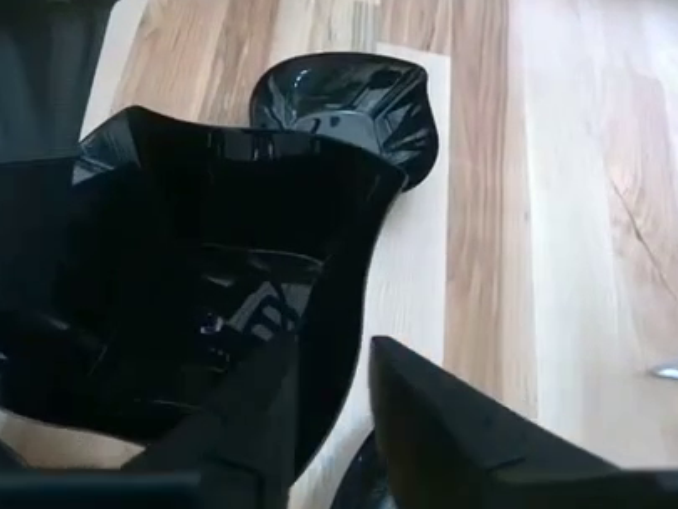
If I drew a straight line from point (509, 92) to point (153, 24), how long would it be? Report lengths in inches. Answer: 8.0
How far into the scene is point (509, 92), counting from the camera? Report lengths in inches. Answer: 12.7
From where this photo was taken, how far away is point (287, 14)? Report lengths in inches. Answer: 12.4
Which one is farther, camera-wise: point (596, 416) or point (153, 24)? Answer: point (153, 24)
